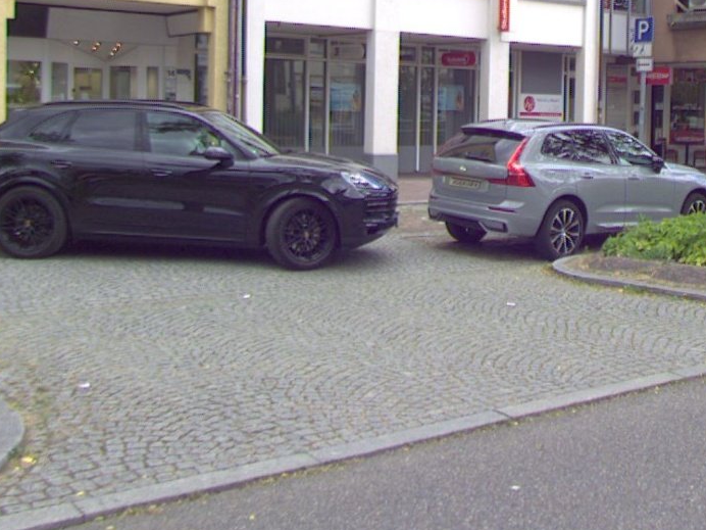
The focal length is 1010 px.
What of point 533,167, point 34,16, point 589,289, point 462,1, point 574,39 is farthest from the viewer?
point 574,39

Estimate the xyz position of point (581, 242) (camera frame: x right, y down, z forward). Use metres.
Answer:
(2.97, -0.26, 12.99)

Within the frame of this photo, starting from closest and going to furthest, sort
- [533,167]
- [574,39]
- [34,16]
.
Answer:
1. [533,167]
2. [34,16]
3. [574,39]

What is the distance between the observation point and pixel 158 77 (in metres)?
20.7

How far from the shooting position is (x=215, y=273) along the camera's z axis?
1063 cm

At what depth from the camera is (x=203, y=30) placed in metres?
18.8

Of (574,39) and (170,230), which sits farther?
(574,39)

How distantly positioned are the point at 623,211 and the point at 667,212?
61.2 inches

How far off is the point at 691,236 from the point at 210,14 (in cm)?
1093

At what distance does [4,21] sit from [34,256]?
9.03 metres

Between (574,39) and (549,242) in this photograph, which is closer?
(549,242)

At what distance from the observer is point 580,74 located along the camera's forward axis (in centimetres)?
2408

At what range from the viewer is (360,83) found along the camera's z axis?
78.0 ft

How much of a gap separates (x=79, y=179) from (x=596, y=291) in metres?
5.58

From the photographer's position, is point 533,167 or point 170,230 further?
point 533,167

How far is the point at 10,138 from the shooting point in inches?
448

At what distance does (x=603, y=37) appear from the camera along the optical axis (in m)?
25.8

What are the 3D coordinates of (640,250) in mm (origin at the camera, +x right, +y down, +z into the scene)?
(3114, -130, 10731)

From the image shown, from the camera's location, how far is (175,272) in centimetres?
1063

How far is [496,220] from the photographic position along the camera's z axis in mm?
12059

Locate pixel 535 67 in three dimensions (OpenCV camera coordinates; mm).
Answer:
(4863, -5016, 26375)

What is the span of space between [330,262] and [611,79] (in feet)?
62.7

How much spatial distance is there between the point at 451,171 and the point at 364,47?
9285 millimetres
